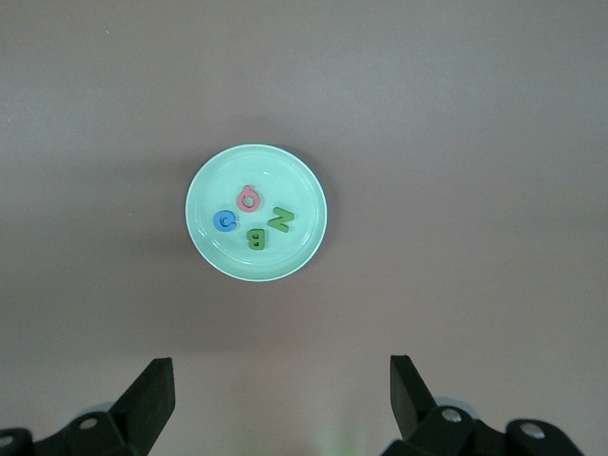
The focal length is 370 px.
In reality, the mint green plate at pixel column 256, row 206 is 19.8 centimetres wide.
